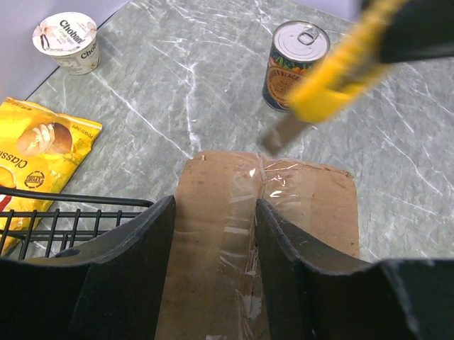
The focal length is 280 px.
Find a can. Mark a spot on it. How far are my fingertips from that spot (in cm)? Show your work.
Where the fingertips would meet: at (215, 204), depth ~ 14.9 cm
Can: at (296, 55), depth ~ 34.8 cm
Ahead = object depth - fingertip depth = 34.8 - 14.9 = 19.9 cm
Right of the fingertips ~ 9.4 cm
Down from the fingertips ~ -16.4 cm
Distance = sqrt(ahead**2 + right**2 + down**2) = sqrt(19.9**2 + 9.4**2 + (-16.4)**2) = 27.4 cm
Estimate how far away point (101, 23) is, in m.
0.52
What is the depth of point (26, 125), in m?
0.39
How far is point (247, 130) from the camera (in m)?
0.42
